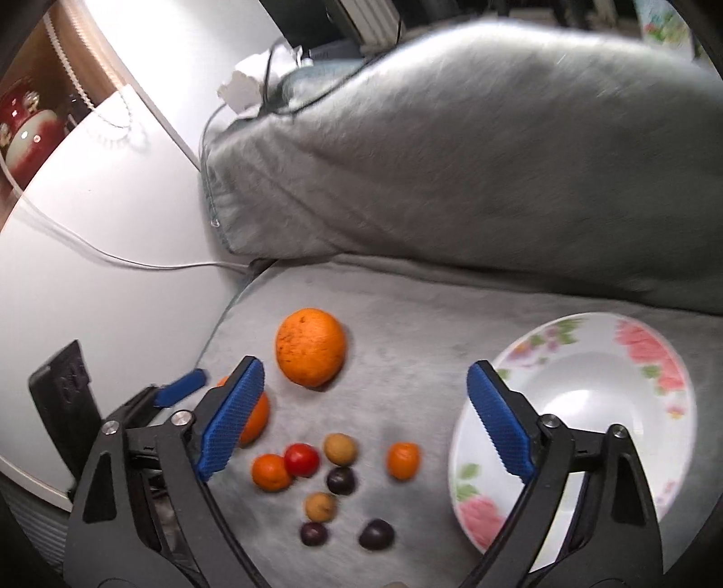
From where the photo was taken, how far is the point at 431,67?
4.61 inches

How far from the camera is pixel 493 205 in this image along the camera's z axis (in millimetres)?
159

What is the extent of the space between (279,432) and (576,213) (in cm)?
30.2

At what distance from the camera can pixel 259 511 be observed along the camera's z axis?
184 mm

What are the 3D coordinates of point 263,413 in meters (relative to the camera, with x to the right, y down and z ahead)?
(-0.099, 0.127, 0.243)

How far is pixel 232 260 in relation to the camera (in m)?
0.412

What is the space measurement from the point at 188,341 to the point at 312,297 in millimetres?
222

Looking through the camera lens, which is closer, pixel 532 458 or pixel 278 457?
pixel 532 458

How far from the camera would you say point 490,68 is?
98mm

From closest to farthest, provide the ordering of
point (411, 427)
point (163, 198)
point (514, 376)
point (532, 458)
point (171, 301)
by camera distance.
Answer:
point (532, 458)
point (514, 376)
point (411, 427)
point (163, 198)
point (171, 301)

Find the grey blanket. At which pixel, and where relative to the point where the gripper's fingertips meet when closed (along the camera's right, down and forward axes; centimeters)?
(406, 308), offset (4.0, -1.5, 13.3)

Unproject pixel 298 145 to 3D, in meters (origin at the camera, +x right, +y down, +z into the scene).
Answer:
(-0.054, -0.116, 0.207)

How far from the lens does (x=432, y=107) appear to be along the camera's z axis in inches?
5.05

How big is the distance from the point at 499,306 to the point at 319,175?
0.189m

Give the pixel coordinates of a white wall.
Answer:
[91, 225]

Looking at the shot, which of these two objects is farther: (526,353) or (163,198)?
(163,198)

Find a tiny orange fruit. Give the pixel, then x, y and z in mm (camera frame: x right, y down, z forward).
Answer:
(403,461), at (28, 121, 163)

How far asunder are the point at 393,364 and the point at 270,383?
142 mm

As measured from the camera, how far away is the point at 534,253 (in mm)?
172

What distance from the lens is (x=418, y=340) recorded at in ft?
0.776
